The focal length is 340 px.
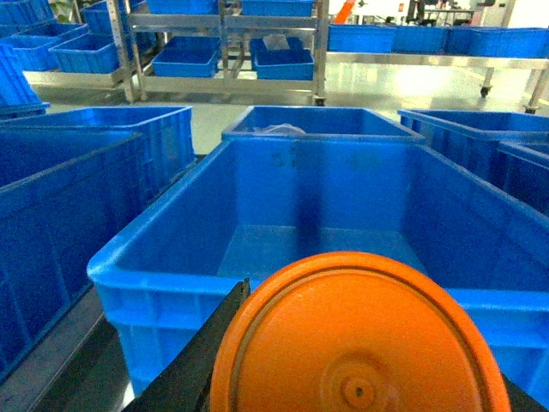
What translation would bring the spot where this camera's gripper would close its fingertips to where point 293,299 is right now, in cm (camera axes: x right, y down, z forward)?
(-0.7, -0.7, -3.7)

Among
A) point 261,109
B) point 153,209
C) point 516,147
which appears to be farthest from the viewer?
point 261,109

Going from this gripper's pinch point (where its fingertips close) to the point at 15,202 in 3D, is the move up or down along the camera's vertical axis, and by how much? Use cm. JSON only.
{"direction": "up", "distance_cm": 3.4}

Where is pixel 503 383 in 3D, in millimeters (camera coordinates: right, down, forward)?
(40, 31, 62)

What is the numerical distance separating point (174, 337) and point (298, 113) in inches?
34.22

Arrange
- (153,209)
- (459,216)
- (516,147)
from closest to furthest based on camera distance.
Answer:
(153,209), (459,216), (516,147)

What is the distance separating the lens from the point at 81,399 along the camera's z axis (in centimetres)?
30.3

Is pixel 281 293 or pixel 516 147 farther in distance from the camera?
pixel 516 147

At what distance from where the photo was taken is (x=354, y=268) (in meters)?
0.065

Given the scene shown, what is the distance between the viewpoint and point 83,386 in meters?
0.314

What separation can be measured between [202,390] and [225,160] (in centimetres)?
46.1

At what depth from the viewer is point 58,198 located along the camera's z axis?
38.2cm

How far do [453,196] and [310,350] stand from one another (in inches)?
16.07

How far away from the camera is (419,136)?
1.920 feet

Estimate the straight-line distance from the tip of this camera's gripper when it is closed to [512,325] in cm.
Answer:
13.9

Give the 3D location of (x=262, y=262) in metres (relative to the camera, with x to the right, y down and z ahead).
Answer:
(-0.028, 0.071, 0.506)

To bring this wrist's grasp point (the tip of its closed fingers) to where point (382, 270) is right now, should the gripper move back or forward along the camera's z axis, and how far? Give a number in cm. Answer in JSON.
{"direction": "back", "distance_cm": 3.7}

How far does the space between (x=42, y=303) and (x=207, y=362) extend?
0.379 meters

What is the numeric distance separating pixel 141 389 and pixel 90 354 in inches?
6.30

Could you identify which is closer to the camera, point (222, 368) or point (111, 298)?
point (222, 368)

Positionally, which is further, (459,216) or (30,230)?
(459,216)

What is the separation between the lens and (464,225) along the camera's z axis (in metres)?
0.383

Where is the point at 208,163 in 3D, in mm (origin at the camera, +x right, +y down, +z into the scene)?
(-87, -61, 416)

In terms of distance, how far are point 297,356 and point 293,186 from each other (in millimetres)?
531

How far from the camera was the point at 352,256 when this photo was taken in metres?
0.067

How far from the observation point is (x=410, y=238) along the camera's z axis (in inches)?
21.64

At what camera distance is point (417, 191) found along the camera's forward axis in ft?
1.754
